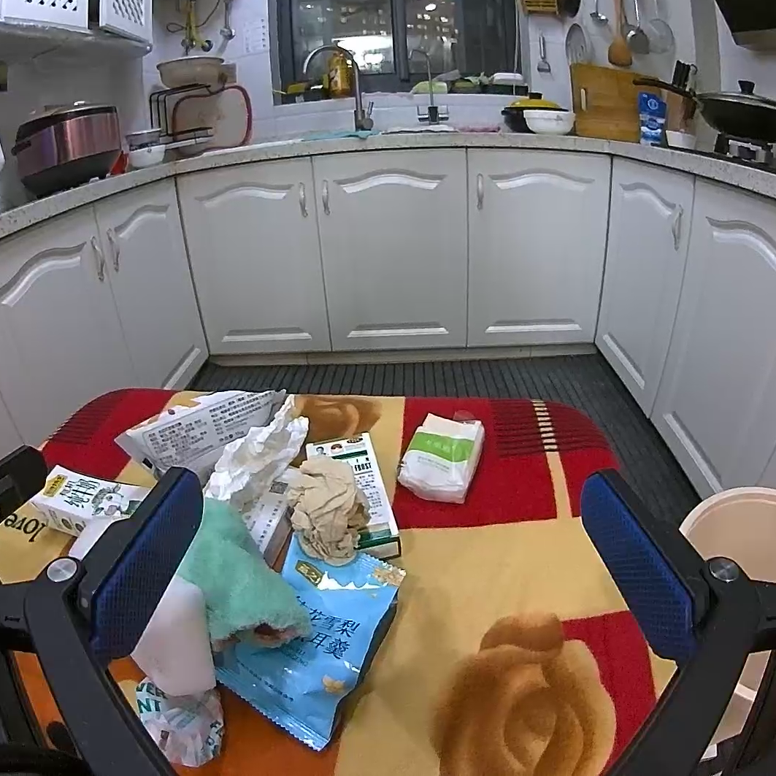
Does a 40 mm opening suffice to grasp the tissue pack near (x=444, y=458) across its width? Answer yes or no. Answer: No
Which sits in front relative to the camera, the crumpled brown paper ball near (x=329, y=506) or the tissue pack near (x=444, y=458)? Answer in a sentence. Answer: Depth-wise, of the crumpled brown paper ball near (x=329, y=506) and the tissue pack near (x=444, y=458), the nearer is the crumpled brown paper ball.
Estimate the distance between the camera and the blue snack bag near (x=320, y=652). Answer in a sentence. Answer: The z-distance from the camera to the blue snack bag near (x=320, y=652) is 188 mm.
